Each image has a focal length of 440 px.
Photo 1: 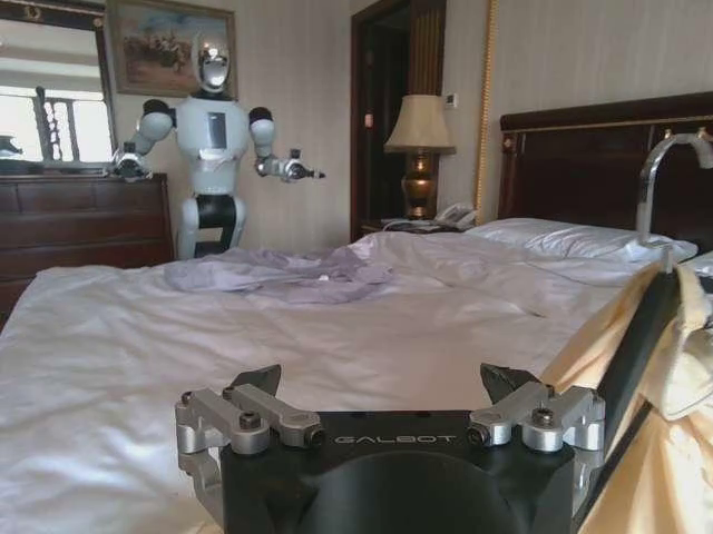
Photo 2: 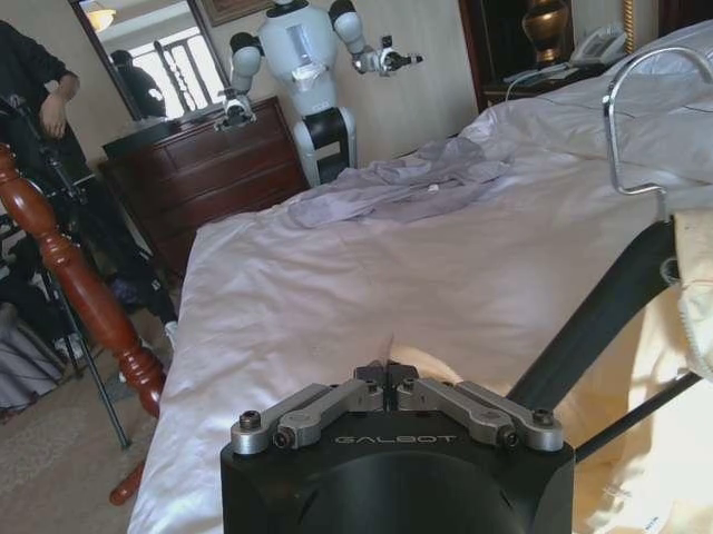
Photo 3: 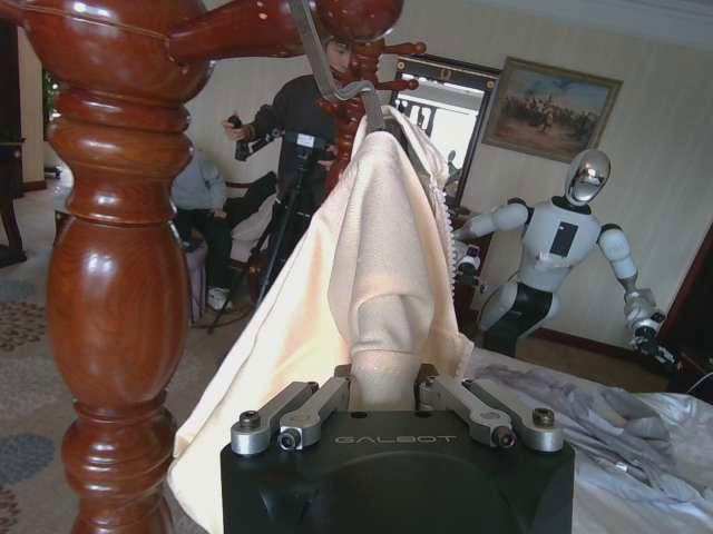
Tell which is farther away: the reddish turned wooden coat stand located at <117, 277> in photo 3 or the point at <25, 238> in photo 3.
point at <25, 238> in photo 3

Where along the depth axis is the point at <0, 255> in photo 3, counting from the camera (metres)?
2.78

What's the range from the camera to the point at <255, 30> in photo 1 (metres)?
3.23

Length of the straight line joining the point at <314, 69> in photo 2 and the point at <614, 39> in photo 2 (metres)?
1.35

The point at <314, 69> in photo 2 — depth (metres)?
1.69

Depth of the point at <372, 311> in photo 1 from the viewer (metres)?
1.00

